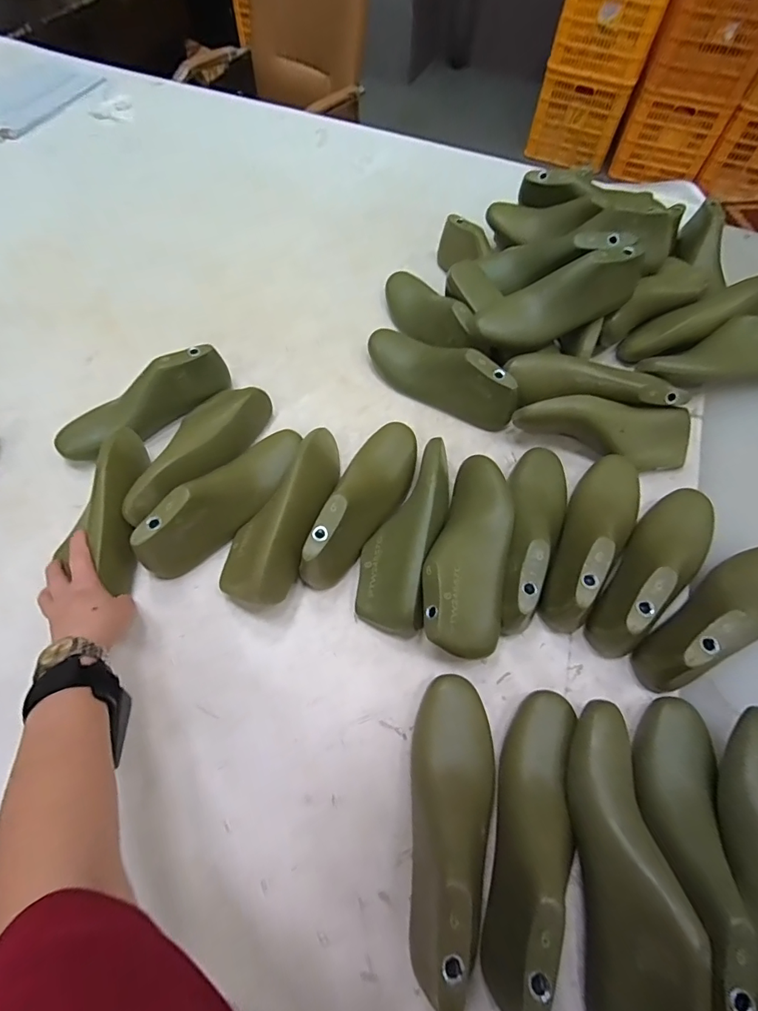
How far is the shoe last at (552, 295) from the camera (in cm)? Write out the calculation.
Edge pixels: (482, 338), (644, 255)
Physical size ~ 24.0 cm
Size in pixels = sqrt((644 - 482)**2 + (338 - 255)**2) = 182 px
Focal length ~ 450 px
Depth = focal length * physical size / size in pixels = 450 * 24.0 / 182 = 59.3 cm
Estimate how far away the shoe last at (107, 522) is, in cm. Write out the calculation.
Edge pixels: (127, 427), (65, 568)
Physical size ~ 17.6 cm
Size in pixels = sqrt((127 - 65)**2 + (568 - 427)**2) = 154 px
Depth = focal length * physical size / size in pixels = 450 * 17.6 / 154 = 51.4 cm
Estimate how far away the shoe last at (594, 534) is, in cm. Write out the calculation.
Edge pixels: (628, 460), (546, 624)
Physical size ~ 20.5 cm
Size in pixels = sqrt((628 - 546)**2 + (624 - 460)**2) = 183 px
Depth = focal length * physical size / size in pixels = 450 * 20.5 / 183 = 50.4 cm
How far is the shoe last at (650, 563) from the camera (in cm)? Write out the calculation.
Edge pixels: (697, 490), (607, 658)
Physical size ~ 20.7 cm
Size in pixels = sqrt((697 - 607)**2 + (658 - 490)**2) = 191 px
Depth = focal length * physical size / size in pixels = 450 * 20.7 / 191 = 48.8 cm
